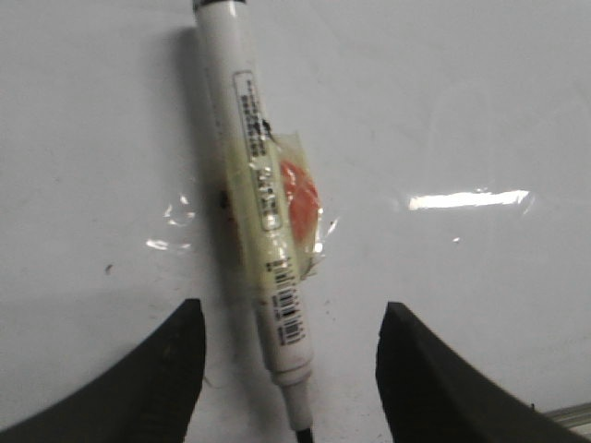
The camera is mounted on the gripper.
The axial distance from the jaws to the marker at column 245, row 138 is 3 centimeters.
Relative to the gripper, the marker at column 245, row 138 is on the left.
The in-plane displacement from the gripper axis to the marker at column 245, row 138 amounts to 1 centimeter left and 4 centimeters up.
